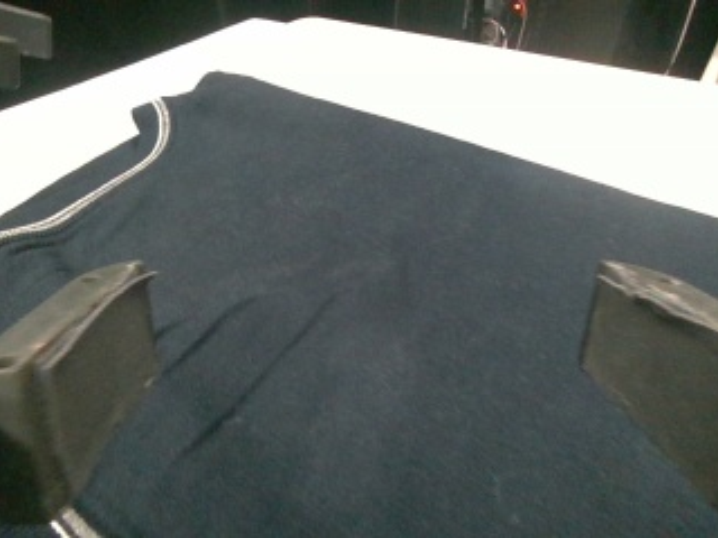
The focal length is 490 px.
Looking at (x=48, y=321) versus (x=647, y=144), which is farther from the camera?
(x=647, y=144)

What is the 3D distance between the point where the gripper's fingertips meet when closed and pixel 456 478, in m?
0.09

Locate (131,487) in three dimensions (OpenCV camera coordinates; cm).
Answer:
(-7.9, 7.6, 16.3)

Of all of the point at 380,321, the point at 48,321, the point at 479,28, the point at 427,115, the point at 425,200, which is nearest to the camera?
the point at 48,321

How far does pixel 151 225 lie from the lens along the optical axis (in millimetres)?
281

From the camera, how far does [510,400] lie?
0.19 meters

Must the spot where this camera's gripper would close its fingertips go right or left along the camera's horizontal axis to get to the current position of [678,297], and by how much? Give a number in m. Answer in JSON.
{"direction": "right", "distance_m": 0.051}

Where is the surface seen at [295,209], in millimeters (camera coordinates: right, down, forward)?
(-38, -35, 287)

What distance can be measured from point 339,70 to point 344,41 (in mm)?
87

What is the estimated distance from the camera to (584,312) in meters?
0.22

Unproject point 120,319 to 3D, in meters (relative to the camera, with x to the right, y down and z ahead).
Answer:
(-0.040, 0.008, 0.079)

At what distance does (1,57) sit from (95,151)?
5.32 inches

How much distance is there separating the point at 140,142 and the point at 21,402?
0.33 metres

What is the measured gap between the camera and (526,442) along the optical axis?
0.17 meters

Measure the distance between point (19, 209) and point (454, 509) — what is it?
1.027ft

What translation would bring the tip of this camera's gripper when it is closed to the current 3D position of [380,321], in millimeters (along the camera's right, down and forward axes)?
(8, 17, 105)

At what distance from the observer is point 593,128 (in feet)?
1.19

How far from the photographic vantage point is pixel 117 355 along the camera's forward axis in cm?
7.8

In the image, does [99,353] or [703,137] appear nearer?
[99,353]

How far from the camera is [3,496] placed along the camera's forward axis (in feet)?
0.20

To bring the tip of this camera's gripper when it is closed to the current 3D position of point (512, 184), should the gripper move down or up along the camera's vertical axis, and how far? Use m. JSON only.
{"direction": "up", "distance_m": 0.055}

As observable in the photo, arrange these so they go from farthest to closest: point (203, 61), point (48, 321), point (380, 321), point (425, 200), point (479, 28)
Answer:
point (479, 28)
point (203, 61)
point (425, 200)
point (380, 321)
point (48, 321)

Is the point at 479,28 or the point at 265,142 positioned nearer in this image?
the point at 265,142

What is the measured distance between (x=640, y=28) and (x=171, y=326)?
1.65 meters

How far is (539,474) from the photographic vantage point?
0.547ft

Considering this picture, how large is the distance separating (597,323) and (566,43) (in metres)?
1.85

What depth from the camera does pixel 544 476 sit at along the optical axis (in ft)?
0.55
